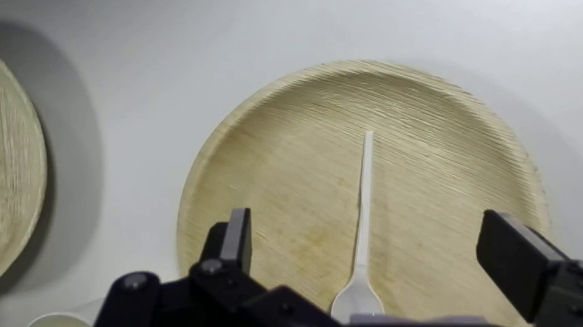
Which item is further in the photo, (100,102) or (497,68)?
(100,102)

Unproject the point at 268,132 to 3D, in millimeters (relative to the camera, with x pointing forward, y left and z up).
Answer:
(318, 16, 22)

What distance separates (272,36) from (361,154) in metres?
0.108

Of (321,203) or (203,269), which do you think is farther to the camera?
(321,203)

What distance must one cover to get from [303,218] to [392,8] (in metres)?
0.159

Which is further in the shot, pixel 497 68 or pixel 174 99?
pixel 174 99

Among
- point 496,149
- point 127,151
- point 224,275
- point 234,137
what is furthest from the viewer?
point 127,151

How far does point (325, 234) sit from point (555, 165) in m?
0.159

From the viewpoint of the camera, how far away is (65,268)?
380 mm

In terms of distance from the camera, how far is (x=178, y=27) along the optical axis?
0.347 m

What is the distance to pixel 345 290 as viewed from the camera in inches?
12.63

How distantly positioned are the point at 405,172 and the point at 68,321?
24.4cm

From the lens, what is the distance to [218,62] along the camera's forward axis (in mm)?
341

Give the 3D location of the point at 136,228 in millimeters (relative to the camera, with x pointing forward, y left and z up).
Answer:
(363, 126, -53)

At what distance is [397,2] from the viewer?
1.021 ft

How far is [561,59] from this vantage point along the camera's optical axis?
291 mm

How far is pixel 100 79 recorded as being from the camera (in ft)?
1.196

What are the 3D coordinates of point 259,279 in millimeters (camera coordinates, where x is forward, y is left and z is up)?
(333, 24, -87)

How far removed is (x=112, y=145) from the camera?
1.197ft

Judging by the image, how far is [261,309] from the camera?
0.092 meters

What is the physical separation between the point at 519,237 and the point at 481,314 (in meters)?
0.183

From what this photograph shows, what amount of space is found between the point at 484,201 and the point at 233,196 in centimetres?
17.2

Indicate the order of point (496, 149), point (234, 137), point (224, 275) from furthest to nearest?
point (234, 137) > point (496, 149) > point (224, 275)
